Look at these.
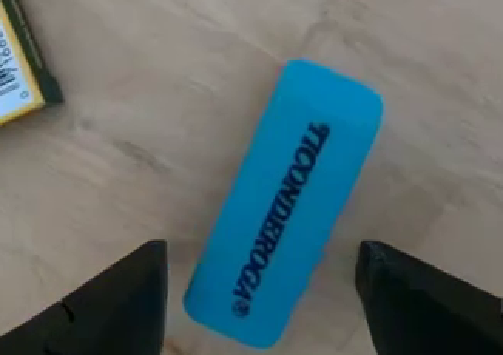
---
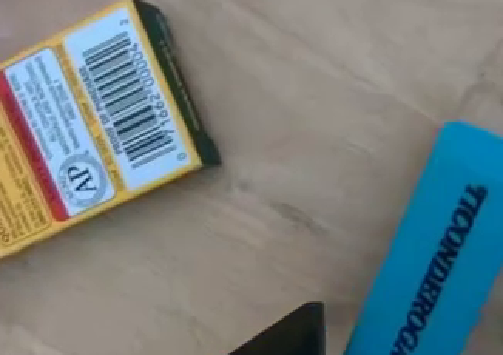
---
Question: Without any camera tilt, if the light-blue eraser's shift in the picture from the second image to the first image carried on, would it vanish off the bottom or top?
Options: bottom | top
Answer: top

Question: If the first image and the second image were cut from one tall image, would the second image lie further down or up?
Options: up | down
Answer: up

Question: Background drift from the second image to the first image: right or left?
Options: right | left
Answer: left

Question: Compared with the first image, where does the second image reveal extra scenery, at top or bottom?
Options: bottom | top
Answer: top

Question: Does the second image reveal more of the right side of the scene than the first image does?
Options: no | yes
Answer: no

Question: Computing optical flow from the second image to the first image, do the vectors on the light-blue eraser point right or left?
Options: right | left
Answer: left

